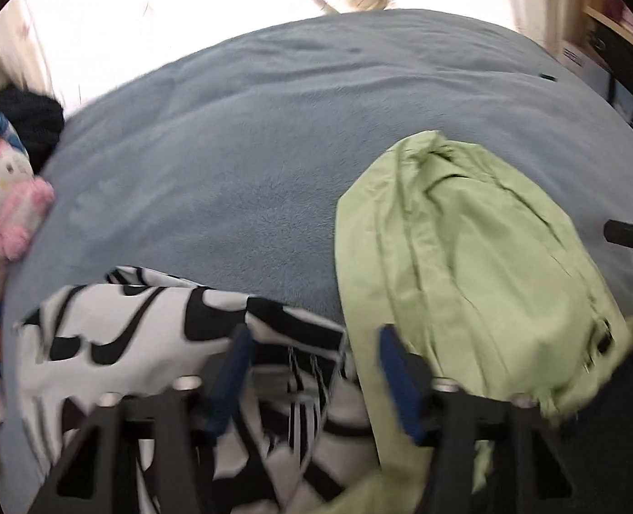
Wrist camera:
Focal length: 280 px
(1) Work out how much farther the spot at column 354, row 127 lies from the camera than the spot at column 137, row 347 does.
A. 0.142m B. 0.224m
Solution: A
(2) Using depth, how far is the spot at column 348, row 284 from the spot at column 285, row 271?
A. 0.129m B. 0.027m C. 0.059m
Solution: C
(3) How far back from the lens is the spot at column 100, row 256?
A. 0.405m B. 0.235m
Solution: B
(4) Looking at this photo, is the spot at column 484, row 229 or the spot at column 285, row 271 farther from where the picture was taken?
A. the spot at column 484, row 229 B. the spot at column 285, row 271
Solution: B
